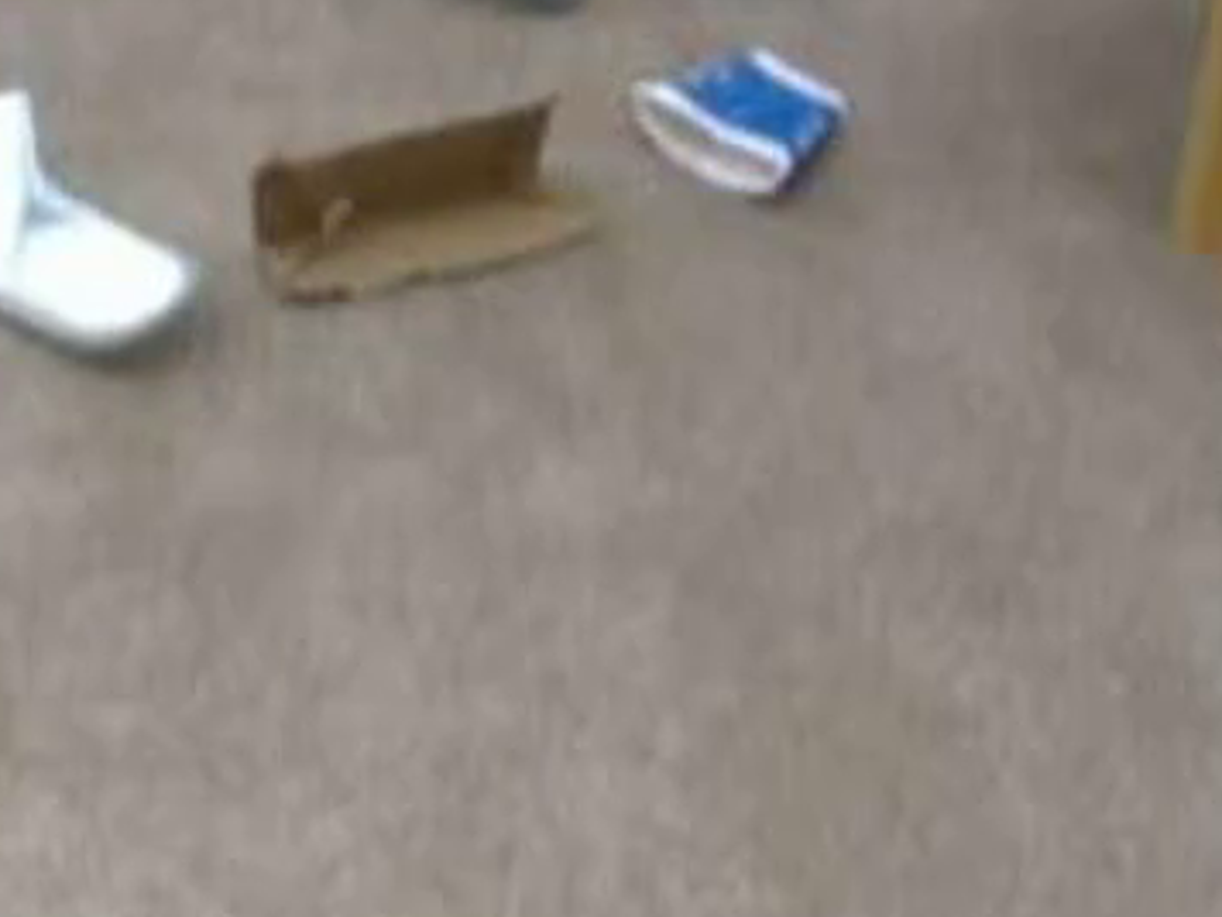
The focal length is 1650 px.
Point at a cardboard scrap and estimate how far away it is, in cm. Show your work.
Position in the image: (447, 200)
Edge pixels: (260, 241), (541, 179)
Apparent span = sqrt((541 - 260)**2 + (241 - 179)**2) = 288 px
Physical span ~ 18.7 cm
Depth = focal length * physical span / apparent span = 1650 * 18.7 / 288 = 107.1 cm
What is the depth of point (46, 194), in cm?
99.5
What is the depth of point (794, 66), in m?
1.220
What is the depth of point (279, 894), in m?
0.671
